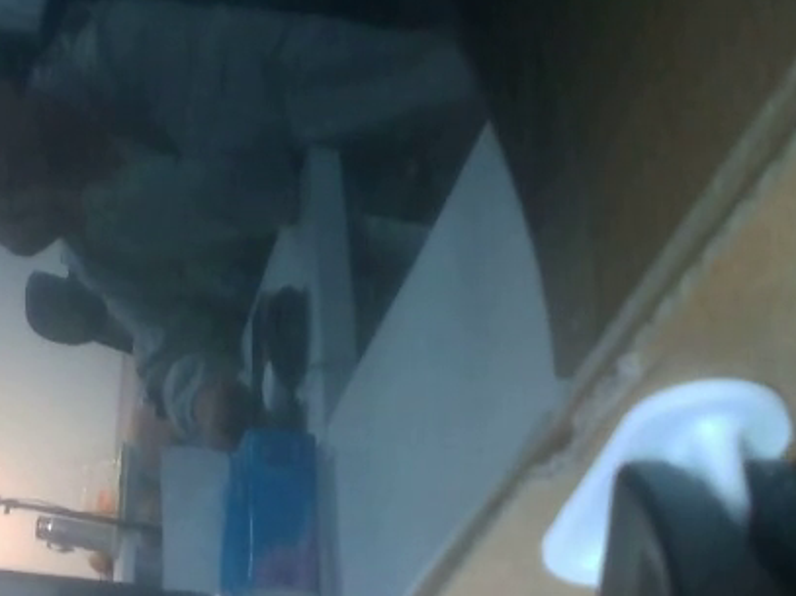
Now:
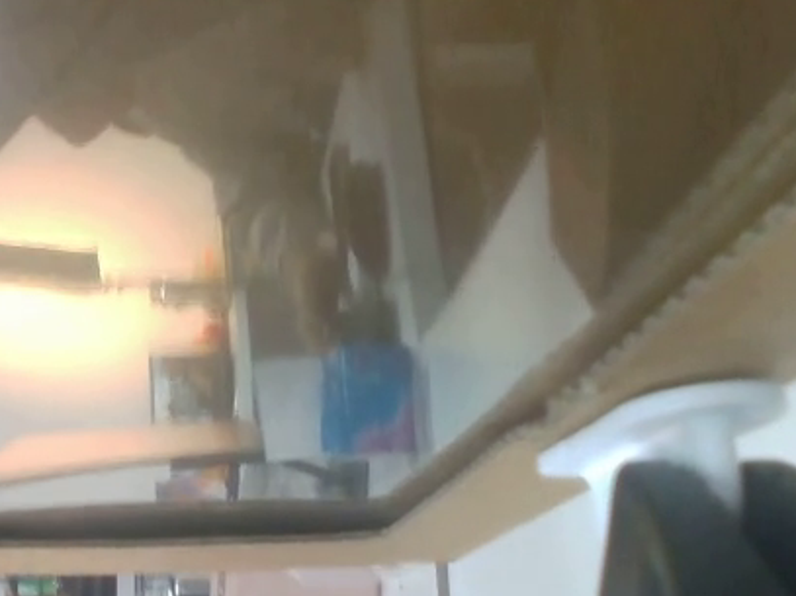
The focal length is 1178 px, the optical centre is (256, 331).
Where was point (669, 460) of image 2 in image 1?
moved
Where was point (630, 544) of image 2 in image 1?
on the gripper
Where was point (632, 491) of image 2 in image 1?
on the gripper
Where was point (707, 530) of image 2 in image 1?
on the gripper
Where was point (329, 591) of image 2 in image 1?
out of view
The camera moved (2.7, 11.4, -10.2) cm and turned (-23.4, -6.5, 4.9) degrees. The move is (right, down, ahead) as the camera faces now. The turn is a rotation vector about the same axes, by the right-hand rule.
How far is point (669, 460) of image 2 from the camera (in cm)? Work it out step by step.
Match in image 1: it moved, so can't triangulate
Depth ~ 11.5 cm
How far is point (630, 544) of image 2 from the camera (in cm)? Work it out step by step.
Match in image 1: it moves with the camera, so can't triangulate
Depth ~ 11.2 cm
